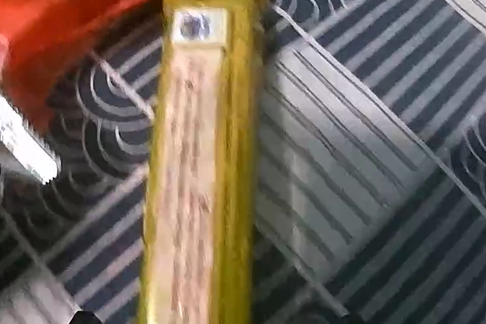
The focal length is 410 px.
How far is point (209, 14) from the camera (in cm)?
13.2
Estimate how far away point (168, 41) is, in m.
0.132
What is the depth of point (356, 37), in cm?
16.0
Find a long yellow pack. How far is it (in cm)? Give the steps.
Location: (198, 214)
Endpoints: (140, 279), (250, 283)
Span in the image = √((250 − 140)² + (283 − 279)²) = 110 px
Real span ≈ 3.2 cm
Depth = focal length × real span ÷ span in the image = 410 × 3.2 ÷ 110 = 11.9 cm
